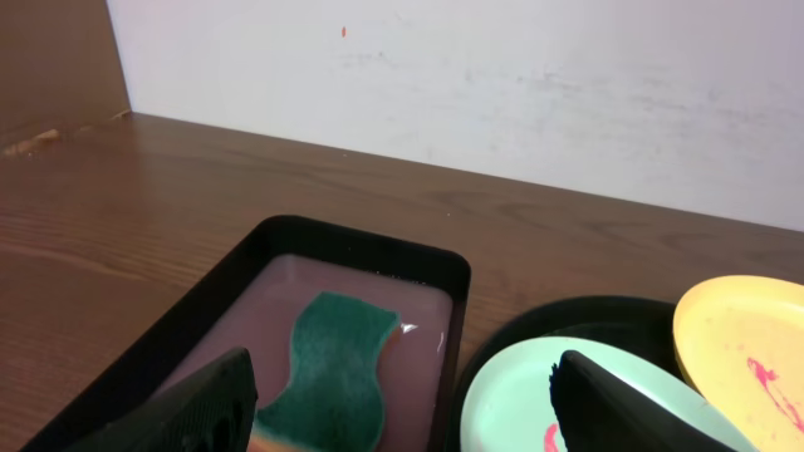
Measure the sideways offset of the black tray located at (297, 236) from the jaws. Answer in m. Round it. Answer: About 0.10 m left.
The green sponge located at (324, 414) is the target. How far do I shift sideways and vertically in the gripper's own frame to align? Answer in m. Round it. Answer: Move 0.04 m left and 0.12 m down.
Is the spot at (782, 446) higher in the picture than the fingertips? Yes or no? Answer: No.
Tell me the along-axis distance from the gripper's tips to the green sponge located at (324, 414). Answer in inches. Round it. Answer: Estimated 3 in.
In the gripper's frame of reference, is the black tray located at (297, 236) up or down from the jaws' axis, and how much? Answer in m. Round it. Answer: The gripper should go 0.10 m down.
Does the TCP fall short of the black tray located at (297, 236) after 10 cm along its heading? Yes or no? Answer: yes
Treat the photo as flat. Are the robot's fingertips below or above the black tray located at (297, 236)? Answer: The robot's fingertips appear below the black tray located at (297, 236) in the photo.
